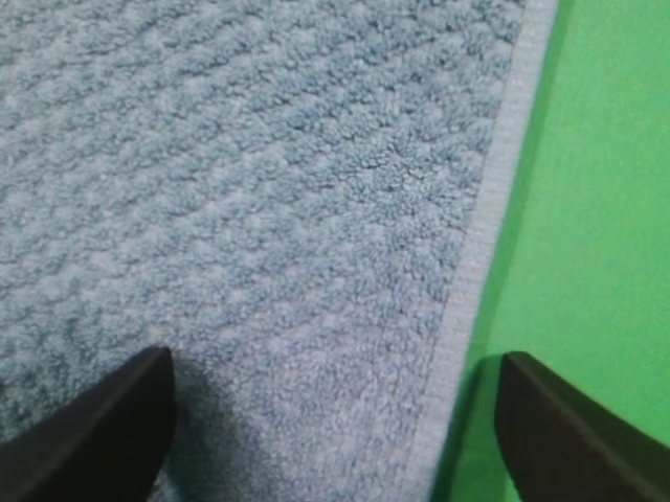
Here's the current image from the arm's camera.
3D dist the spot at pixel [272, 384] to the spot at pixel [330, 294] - 0.025 m
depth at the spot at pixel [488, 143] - 0.124 m
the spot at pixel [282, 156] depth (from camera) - 0.126 m
